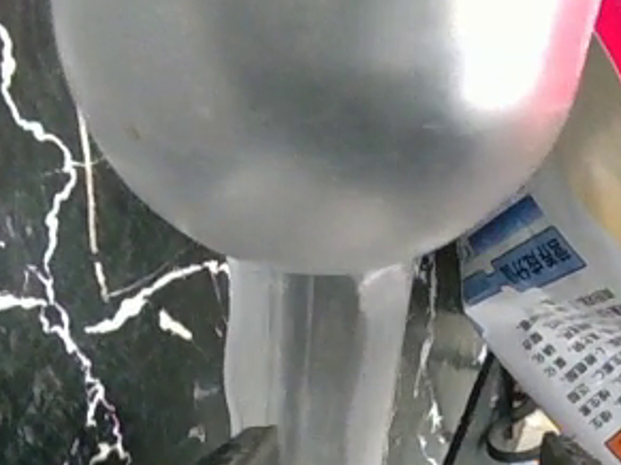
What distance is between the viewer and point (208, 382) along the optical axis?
0.153 meters

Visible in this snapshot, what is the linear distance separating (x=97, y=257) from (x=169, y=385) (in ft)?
0.102

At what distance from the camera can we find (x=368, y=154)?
0.086 metres

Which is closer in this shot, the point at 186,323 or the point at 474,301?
the point at 186,323

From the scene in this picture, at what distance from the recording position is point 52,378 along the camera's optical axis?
11.6 cm

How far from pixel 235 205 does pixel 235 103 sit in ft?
0.039

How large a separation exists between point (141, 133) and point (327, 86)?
0.021 meters

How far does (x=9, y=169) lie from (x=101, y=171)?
16 mm

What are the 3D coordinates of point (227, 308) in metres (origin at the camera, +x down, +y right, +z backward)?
(0.014, -0.015, -0.156)

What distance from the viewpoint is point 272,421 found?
0.530ft

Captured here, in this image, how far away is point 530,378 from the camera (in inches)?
9.17

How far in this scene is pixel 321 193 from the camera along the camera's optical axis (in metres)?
0.088

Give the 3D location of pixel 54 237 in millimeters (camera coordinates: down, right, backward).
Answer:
(1, -33, -113)

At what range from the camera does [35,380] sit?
11.3cm

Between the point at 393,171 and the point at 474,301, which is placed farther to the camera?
the point at 474,301

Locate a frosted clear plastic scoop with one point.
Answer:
[325,20]

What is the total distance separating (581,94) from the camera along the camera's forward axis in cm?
14.8
